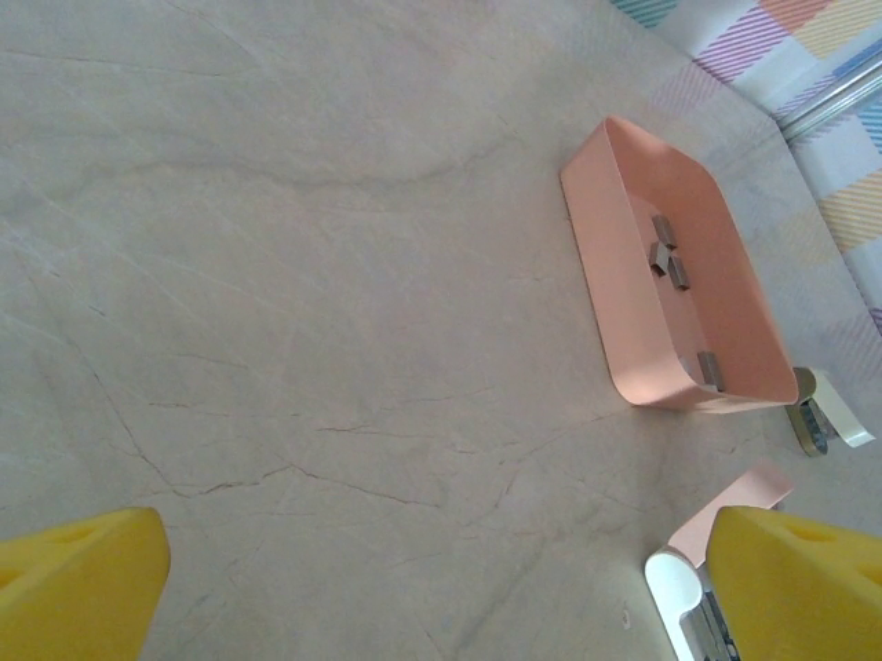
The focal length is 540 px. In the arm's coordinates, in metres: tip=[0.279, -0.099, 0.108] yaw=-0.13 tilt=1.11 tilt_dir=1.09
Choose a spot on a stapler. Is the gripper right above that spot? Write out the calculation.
Stapler: at (678, 590)
Going straight down, the gripper lands at: (258, 587)
Gap right in the image ≈ 0.181 m
Gap up in the image ≈ 0.006 m
Image right, in the arm's axes = (cos(yaw), sin(yaw)) = (cos(-0.13), sin(-0.13)) = (0.992, -0.130)
Image up, in the arm's axes = (-sin(yaw), cos(yaw)) = (0.130, 0.992)
Move = gap right × image right + gap up × image up = 0.181 × (0.992, -0.130) + 0.006 × (0.130, 0.992) = (0.180, -0.018) m
Target = tip + move = (0.279, -0.099) + (0.180, -0.018) = (0.459, -0.117) m
Length of the move = √(0.180² + (-0.018)²) = 0.181 m
Lined up (within 0.02 m)? 0.181 ≥ 0.02, so no
